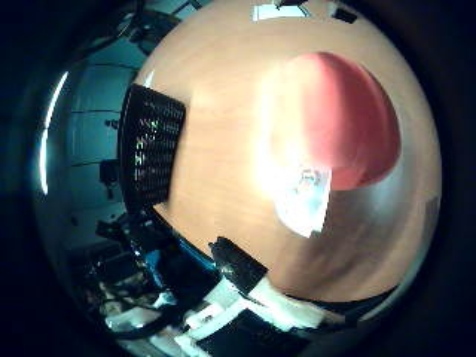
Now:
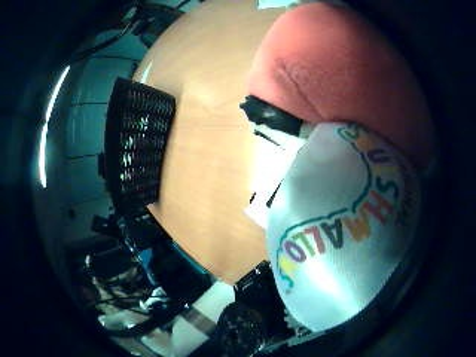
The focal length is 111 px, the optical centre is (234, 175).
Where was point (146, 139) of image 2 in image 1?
[158, 140]
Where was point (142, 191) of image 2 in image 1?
[153, 190]
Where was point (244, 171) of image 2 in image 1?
[254, 167]
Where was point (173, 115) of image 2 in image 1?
[183, 119]
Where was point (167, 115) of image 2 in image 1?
[178, 118]
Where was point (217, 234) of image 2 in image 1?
[229, 228]
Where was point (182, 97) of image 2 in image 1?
[191, 103]
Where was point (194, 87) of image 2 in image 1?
[203, 92]
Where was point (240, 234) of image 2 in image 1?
[251, 225]
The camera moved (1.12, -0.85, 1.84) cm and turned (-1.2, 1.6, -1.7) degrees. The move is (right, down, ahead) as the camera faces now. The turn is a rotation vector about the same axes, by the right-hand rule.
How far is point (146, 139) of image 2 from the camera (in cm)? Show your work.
Same point in image 1: (158, 140)
Lens distortion: too large to triangulate
Depth by eye ≈ 18.5 cm
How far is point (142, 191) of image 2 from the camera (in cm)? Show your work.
Same point in image 1: (153, 190)
Lens distortion: too large to triangulate
Depth by eye ≈ 23.6 cm
